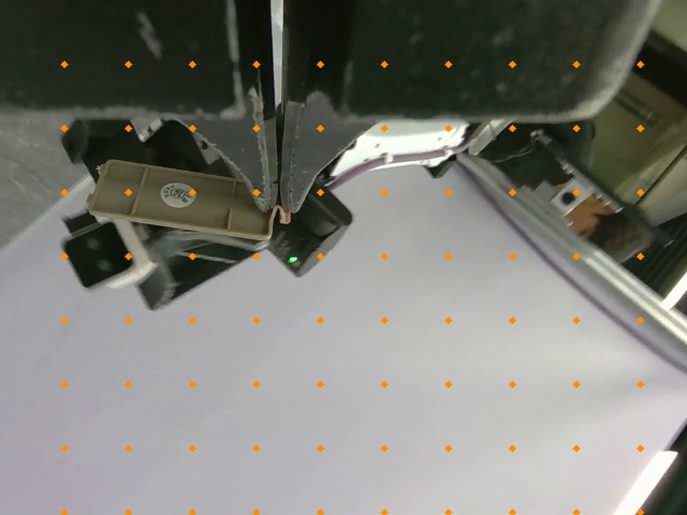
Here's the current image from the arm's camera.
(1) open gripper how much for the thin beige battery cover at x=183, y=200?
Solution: 18 millimeters
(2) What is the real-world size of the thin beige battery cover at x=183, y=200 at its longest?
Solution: 56 millimeters
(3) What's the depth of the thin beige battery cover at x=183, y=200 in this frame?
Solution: 140 millimeters
